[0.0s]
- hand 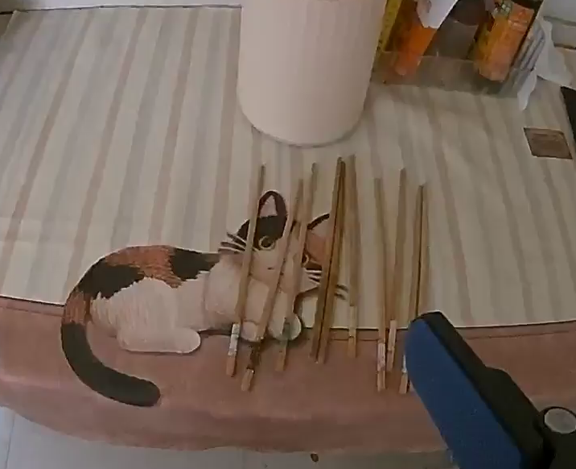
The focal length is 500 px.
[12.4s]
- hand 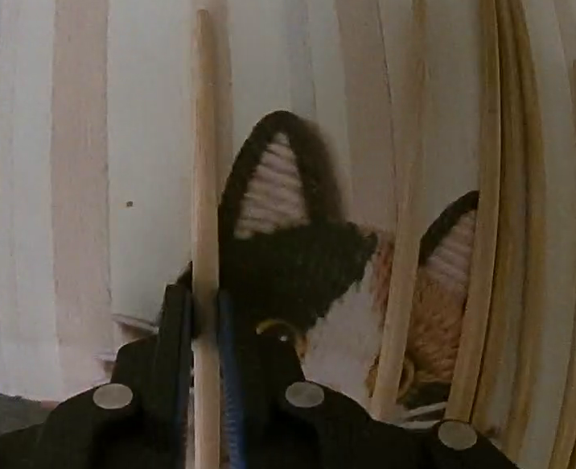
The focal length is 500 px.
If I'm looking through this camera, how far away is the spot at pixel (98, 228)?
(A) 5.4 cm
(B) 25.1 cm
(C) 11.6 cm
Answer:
(C)
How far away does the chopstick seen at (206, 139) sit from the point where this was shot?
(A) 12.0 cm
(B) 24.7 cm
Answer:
(A)
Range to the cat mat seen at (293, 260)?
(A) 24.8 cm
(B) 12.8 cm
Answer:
(B)
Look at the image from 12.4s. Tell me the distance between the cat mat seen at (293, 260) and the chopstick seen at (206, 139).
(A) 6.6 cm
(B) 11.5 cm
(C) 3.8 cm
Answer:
(C)
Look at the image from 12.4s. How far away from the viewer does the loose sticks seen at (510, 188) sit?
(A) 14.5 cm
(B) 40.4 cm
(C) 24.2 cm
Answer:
(A)
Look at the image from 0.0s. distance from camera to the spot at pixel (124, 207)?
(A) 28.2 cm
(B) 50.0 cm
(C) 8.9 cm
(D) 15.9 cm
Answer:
(B)
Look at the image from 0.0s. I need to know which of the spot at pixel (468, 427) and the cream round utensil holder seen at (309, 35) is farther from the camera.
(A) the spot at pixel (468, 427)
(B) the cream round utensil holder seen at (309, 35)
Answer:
(B)
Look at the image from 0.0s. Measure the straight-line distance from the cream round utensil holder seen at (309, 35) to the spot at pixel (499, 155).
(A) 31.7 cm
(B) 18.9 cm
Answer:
(A)
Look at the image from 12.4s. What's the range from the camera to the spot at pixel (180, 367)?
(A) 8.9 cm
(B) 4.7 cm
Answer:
(A)
